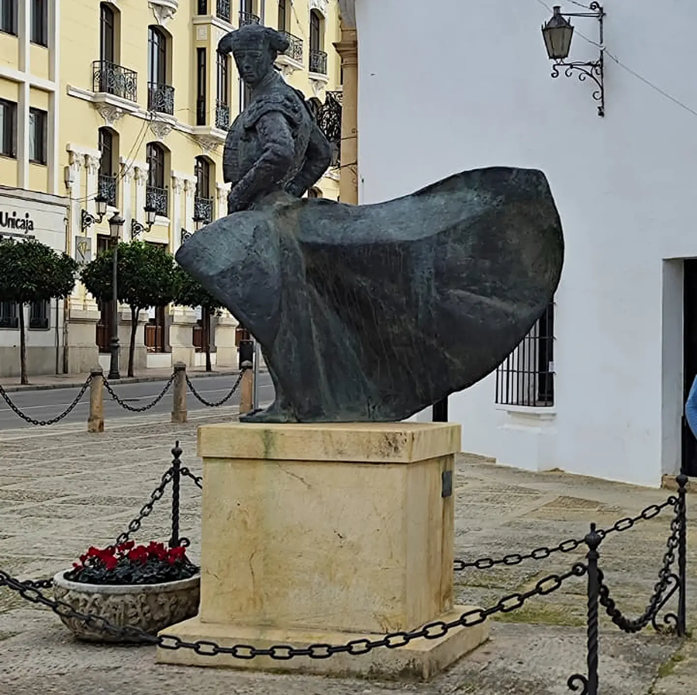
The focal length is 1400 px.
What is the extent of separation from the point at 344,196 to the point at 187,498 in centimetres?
952

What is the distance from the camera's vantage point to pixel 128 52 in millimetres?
42594

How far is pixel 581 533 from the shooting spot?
1034 cm

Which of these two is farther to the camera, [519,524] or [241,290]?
[519,524]

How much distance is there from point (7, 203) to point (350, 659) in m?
32.0

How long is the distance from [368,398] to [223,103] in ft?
143

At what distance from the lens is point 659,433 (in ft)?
43.8

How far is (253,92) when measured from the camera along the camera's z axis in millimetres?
6645

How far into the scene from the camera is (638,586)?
26.5 ft

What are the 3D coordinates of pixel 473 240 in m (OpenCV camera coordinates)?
(0.57, -0.49, 6.38)

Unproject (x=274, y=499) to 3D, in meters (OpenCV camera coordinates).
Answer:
(-0.32, 0.66, 6.03)

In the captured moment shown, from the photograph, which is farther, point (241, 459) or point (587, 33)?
point (587, 33)

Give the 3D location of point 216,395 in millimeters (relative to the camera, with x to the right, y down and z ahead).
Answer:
(-2933, 1061, 31156)

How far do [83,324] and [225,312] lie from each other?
11.0 metres

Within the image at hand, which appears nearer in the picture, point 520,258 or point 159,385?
point 520,258

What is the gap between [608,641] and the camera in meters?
6.69

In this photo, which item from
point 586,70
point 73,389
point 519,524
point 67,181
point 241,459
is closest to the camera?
point 241,459

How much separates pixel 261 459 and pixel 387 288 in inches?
39.5

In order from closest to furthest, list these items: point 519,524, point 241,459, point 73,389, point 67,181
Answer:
point 241,459, point 519,524, point 73,389, point 67,181

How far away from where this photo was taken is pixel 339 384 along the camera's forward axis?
6.44 m

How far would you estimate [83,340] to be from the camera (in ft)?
130

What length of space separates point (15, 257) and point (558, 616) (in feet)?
89.5

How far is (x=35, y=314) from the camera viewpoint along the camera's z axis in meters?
37.3
